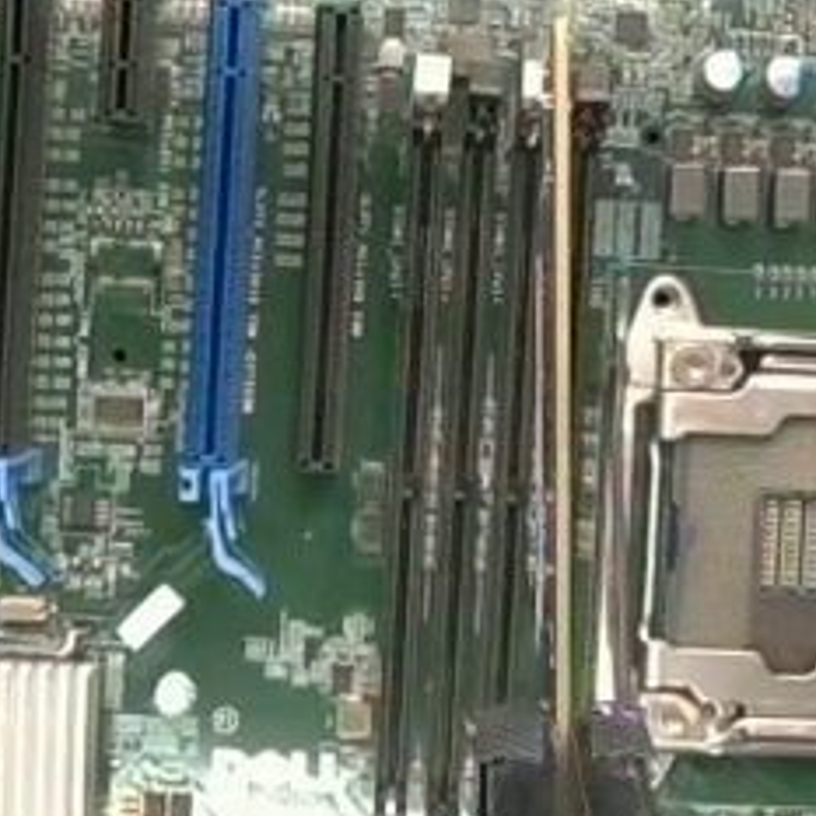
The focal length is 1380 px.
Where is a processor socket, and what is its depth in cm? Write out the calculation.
Location: (796, 520)
Edges: (782, 753), (809, 337)
Apparent span = √((809 - 782)² + (753 - 337)²) = 417 px
Physical span ≈ 8.3 cm
Depth = focal length · physical span / apparent span = 1380 · 8.3 / 417 = 27.5 cm
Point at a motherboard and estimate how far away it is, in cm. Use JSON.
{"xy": [180, 92], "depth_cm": 27.3}
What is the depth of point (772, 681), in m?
0.27
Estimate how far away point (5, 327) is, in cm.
26.3
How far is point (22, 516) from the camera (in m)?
0.27
